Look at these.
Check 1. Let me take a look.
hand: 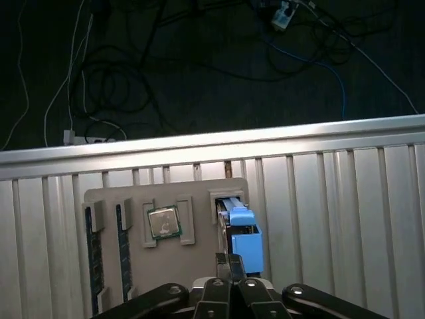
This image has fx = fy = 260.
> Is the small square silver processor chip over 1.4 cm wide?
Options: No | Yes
Yes
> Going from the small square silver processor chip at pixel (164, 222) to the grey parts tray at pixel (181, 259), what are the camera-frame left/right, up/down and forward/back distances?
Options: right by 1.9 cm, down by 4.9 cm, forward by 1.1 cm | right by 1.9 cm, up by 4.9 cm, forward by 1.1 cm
right by 1.9 cm, down by 4.9 cm, forward by 1.1 cm
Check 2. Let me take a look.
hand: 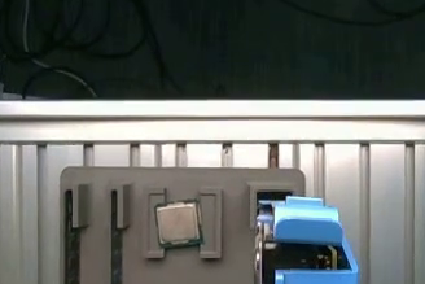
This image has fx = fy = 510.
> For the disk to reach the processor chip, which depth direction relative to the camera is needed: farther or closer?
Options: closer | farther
farther
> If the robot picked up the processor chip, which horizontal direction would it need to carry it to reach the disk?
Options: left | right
right
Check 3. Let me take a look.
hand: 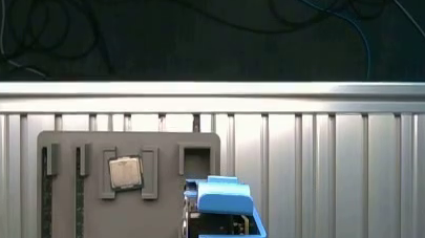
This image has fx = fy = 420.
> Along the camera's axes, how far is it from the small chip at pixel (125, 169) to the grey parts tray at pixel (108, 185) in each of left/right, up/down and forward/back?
Left by 1.9 cm, down by 1.9 cm, forward by 0.3 cm.
